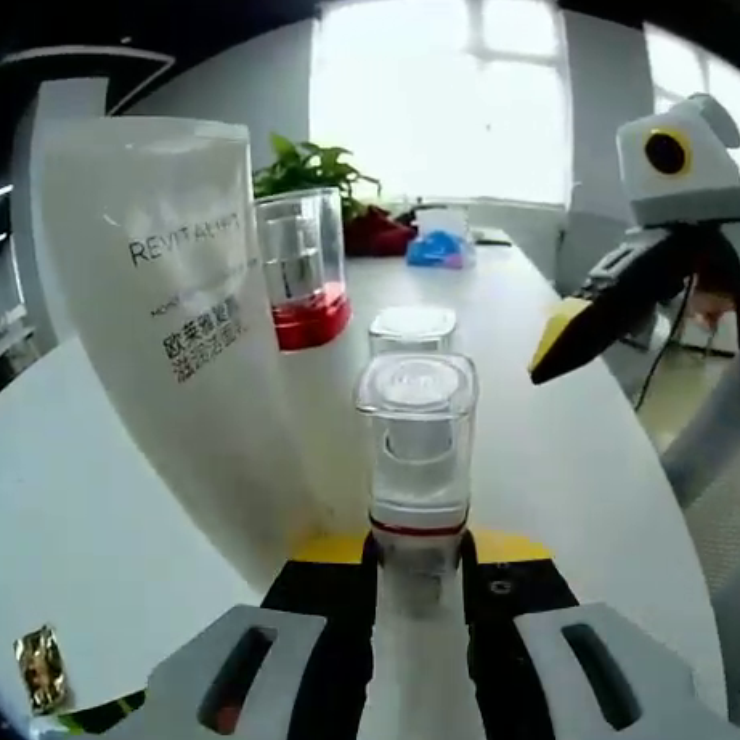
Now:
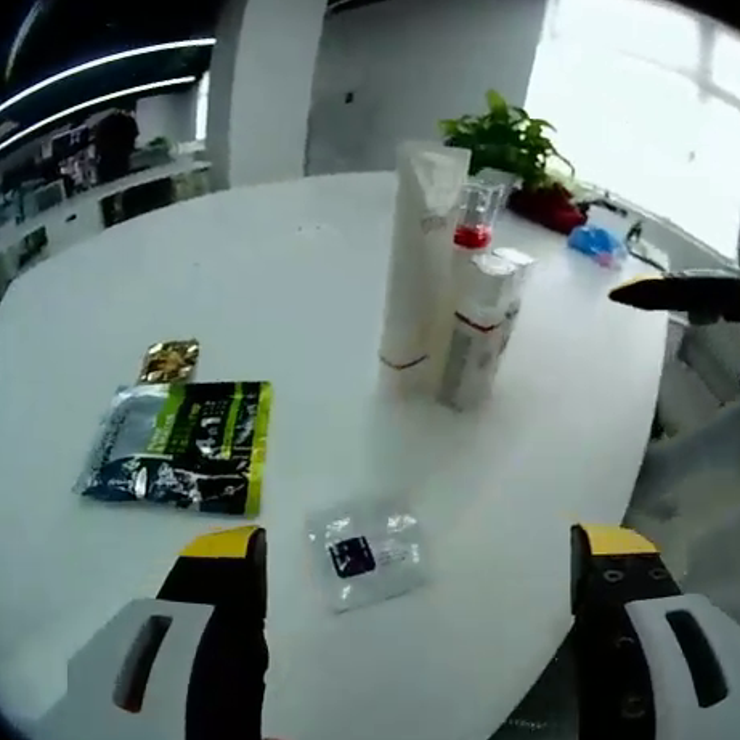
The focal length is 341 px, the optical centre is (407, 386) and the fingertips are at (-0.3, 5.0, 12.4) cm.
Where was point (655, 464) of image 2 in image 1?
[680, 476]
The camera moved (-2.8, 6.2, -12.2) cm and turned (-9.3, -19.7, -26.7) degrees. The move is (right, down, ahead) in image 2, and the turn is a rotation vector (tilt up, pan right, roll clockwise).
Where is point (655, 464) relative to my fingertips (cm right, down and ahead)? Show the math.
In image 1: (680, 476)
Lens distortion: significant, but it mostly cancels in the depth
Corrected for the turn = (680, 476) rotated by (9.3, 19.7, 26.7) degrees = (820, 624)
Shift in x = 820 − 655 = 165 px
Pixels from centre = 820 − 407 = 413 px
Depth = (focal length × move right − pixels from centre × move ahead) / shift = (341 × (-2.8) − 413 × (-12.2)) / 165 = (-954.8 − (-5038.6)) / 165 = 4083.8 / 165 = 24.8 cm
Right of the camera ≈ 23.0 cm
Down from the camera ≈ 7.3 cm
From the fingertips = (right, down, depth) − fingertips = (23.0, 7.3, 24.8) − (-0.3, 5.0, 12.4) = (23.3, 2.3, 12.4) cm
Between the fingers? no
